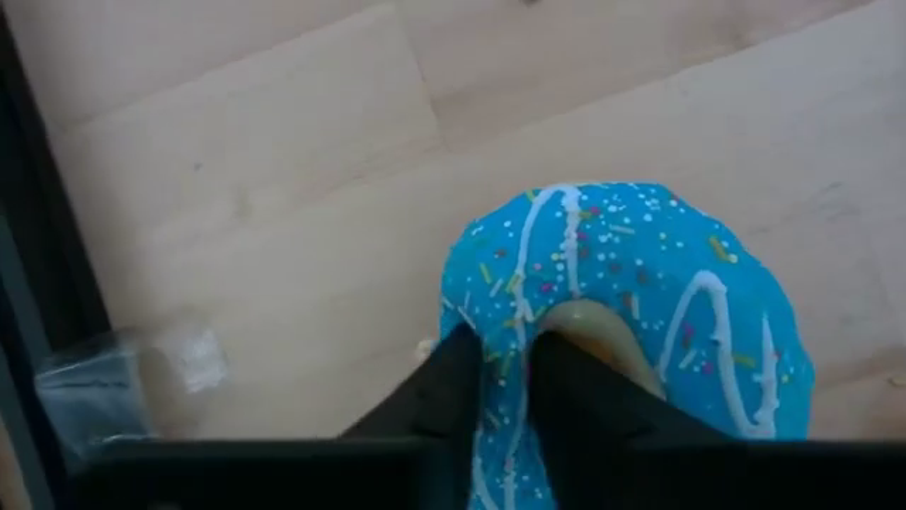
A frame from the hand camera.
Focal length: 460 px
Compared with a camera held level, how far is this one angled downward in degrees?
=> 86°
